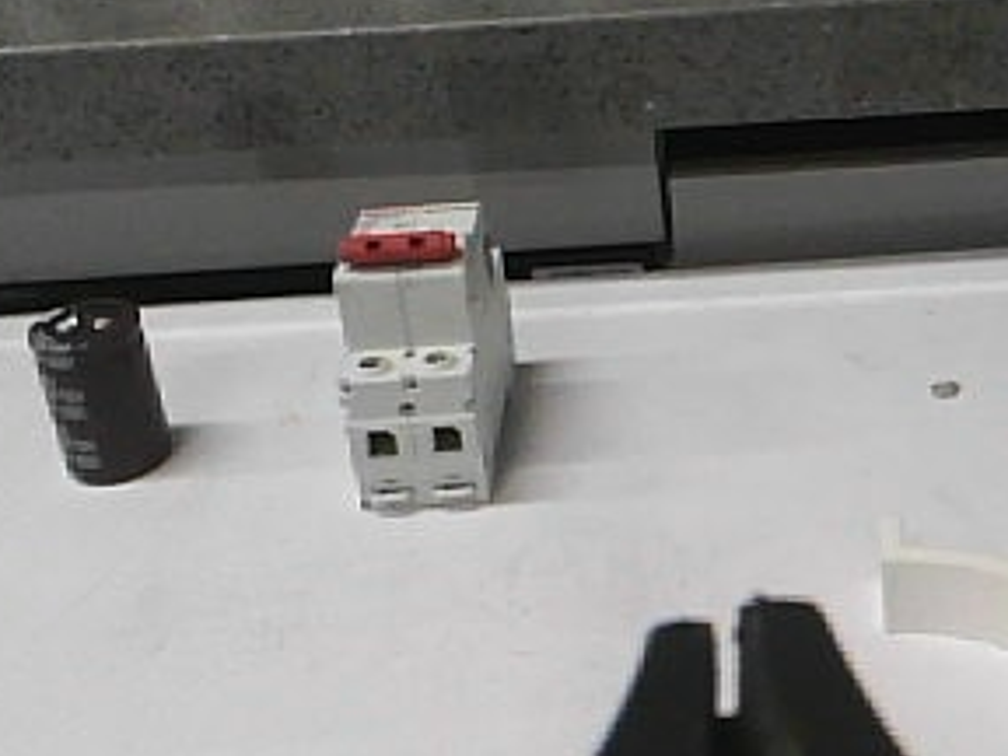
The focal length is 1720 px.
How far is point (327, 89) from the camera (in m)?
0.55
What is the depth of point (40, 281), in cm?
60.1
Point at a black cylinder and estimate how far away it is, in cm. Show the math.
Pixel: (89, 348)
Endpoints: (77, 303), (127, 478)
Apparent size = √((127 - 77)² + (478 - 303)²) = 182 px
Real size ≈ 5.2 cm
Depth = focal length × real size / apparent size = 1720 × 5.2 / 182 = 49.1 cm
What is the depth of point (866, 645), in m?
0.41
